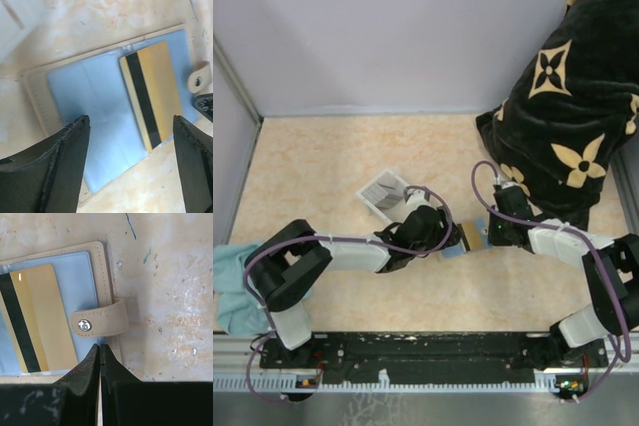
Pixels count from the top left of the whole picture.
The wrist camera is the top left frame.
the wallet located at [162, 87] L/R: Right
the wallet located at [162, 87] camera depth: 7.7 in
